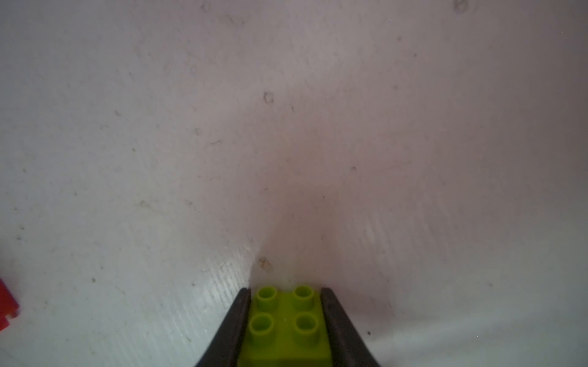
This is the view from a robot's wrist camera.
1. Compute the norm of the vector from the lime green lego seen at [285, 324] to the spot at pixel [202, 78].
The estimated distance from the spot at pixel [202, 78] to the lime green lego seen at [285, 324] is 0.097 metres.
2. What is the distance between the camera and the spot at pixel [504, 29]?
The camera's distance to the spot at pixel [504, 29] comes out to 0.074 metres.
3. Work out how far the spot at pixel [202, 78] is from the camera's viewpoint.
In camera coordinates, the spot at pixel [202, 78] has a depth of 0.086 metres.
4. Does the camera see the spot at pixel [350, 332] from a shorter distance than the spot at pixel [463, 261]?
yes
